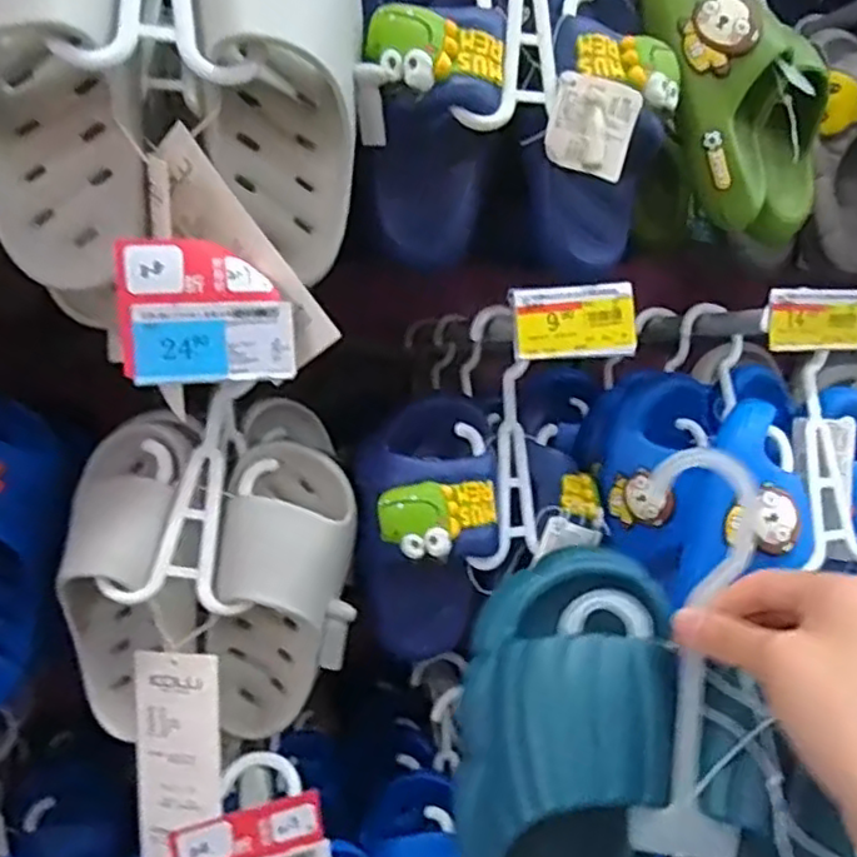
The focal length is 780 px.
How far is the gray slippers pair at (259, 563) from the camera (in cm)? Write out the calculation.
Edge pixels: (131, 419), (131, 744)
Real size: about 22.1 cm
Apparent size = 744 - 419 = 325 px
Distance = focal length * real size / apparent size = 780 * 22.1 / 325 = 53.0 cm
